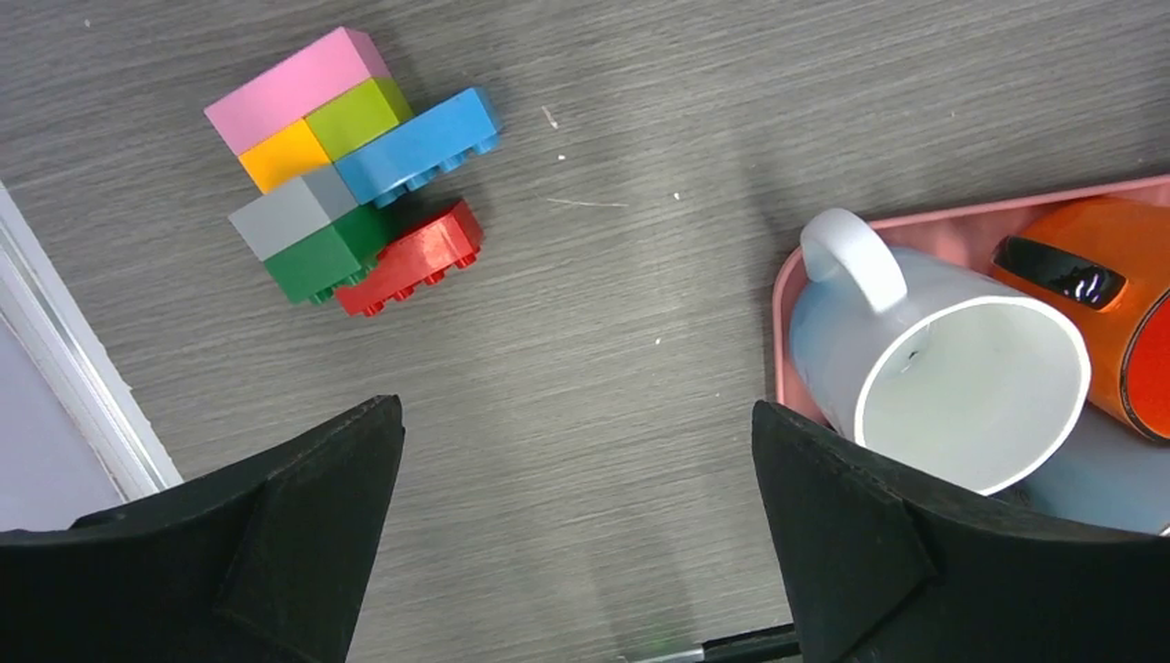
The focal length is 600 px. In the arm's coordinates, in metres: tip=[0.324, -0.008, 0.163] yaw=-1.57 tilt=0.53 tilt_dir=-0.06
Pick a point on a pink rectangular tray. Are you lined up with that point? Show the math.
Pink rectangular tray: at (956, 234)
Going straight down, the gripper lands at: (568, 269)
Gap right in the picture ≈ 0.188 m
Gap up in the picture ≈ 0.017 m
Picture right, in the arm's axes = (cos(yaw), sin(yaw)) = (cos(-1.57), sin(-1.57)) = (0.001, -1.000)
Picture up, in the arm's axes = (-sin(yaw), cos(yaw)) = (1.000, 0.001)
Move = gap right * picture right + gap up * picture up = 0.188 * (0.001, -1.000) + 0.017 * (1.000, 0.001) = (0.017, -0.188) m
New position = tip + move = (0.324, -0.008) + (0.017, -0.188) = (0.341, -0.196) m
Length of the move = sqrt(0.017^2 + (-0.188)^2) = 0.189 m
Lined up (within 0.02 m)? 0.189 >= 0.02, so no
